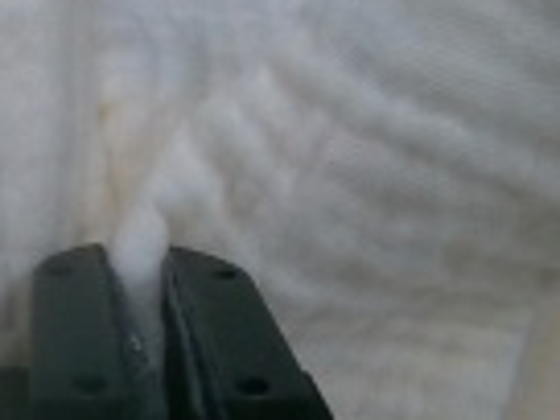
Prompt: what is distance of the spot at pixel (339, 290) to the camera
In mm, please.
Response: 109mm

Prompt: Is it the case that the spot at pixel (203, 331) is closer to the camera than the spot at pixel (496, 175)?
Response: Yes

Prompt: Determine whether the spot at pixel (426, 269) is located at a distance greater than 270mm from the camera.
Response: No

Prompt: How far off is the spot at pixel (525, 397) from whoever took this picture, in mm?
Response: 126mm

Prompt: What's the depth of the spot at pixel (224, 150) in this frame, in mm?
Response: 115mm

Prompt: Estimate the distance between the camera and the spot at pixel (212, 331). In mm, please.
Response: 86mm

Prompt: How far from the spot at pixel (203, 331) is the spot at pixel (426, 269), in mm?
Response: 36mm

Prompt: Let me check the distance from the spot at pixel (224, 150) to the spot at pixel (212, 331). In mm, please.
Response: 35mm

